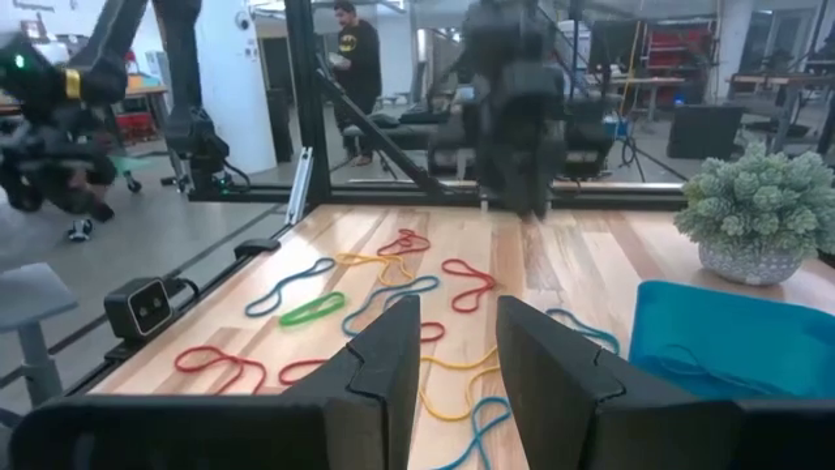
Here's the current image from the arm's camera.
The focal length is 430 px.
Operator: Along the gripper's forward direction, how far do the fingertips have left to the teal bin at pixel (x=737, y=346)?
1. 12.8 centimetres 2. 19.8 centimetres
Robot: 2
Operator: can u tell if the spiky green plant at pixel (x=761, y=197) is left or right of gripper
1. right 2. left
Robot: 1
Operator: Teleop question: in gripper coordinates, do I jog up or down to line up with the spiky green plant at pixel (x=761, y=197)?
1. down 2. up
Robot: 1
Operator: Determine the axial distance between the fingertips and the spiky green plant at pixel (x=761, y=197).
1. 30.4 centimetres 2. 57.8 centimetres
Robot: 1
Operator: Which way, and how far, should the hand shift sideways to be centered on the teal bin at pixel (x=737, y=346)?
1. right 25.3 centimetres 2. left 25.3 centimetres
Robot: 1
